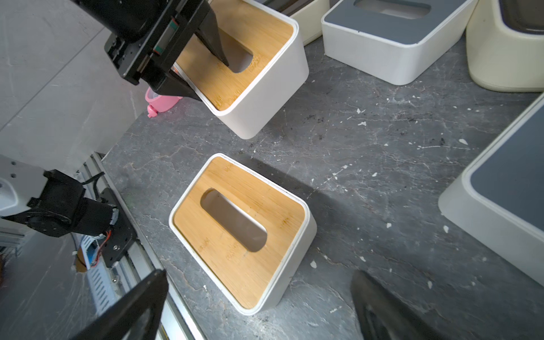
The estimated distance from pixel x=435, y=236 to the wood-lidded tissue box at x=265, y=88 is 23 centimetres.
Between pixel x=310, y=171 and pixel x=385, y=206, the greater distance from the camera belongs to pixel x=310, y=171.
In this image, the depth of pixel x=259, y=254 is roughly 20 centimetres.
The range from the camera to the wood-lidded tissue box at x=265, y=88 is 21 centimetres.
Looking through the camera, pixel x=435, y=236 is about 20 centimetres away.
